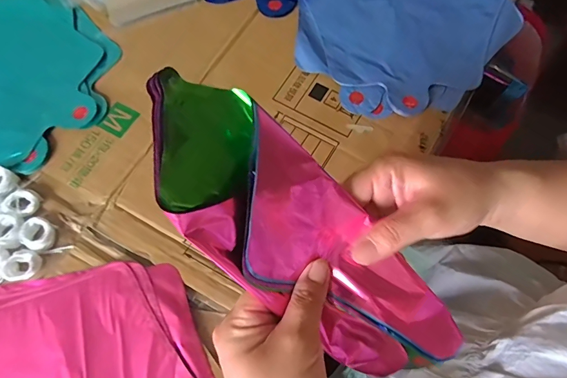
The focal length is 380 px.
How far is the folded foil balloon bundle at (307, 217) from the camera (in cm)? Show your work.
Edge pixels: (154, 74), (442, 362)
Actual span ≈ 25.3 cm
Span in pixels = √((442 − 154)² + (362 − 74)²) = 407 px
Depth = focal length × actual span / span in pixels = 380 × 25.3 / 407 = 23.6 cm
